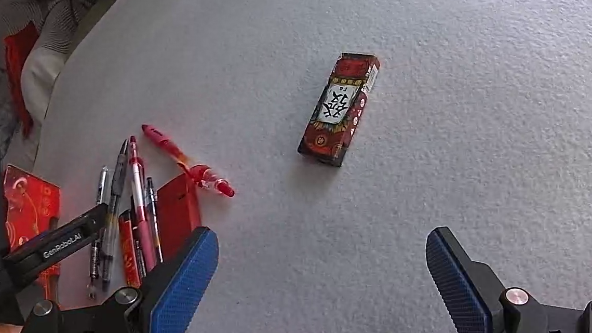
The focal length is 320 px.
Operator: how wide the box at <334, 123> is?
(1) 24 mm
(2) 44 mm
(3) 14 mm
(4) 7 mm
Robot: 1
